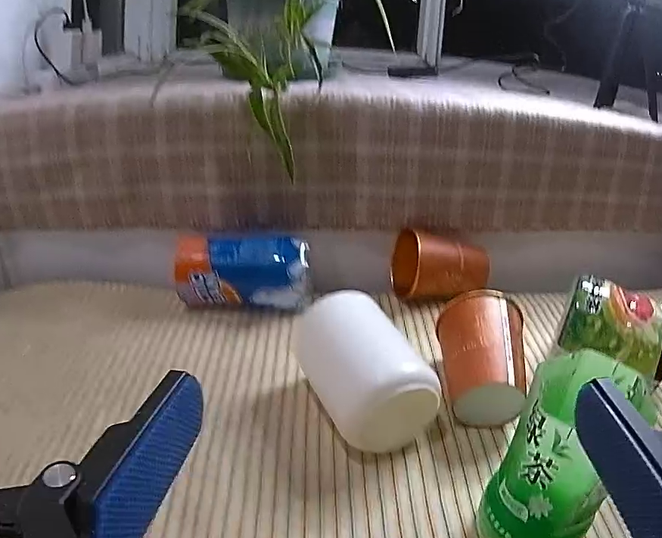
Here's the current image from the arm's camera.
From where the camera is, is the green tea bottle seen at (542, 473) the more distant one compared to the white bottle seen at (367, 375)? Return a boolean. False
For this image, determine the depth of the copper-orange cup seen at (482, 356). 11.9 in
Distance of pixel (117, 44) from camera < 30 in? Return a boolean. False
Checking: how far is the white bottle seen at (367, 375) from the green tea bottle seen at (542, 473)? 4.7 in
